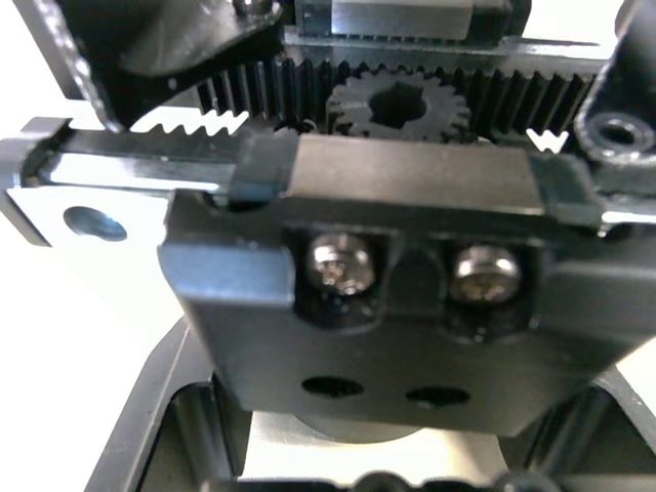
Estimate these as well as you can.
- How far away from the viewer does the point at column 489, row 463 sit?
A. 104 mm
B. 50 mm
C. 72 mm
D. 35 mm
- C
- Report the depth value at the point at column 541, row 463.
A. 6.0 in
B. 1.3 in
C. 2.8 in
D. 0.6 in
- C
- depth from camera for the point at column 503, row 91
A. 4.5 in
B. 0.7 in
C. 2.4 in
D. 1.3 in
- C
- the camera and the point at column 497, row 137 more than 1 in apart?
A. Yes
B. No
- A
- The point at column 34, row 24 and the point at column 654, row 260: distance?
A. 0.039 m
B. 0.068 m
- B
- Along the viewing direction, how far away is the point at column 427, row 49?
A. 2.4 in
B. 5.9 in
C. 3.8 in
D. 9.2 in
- A
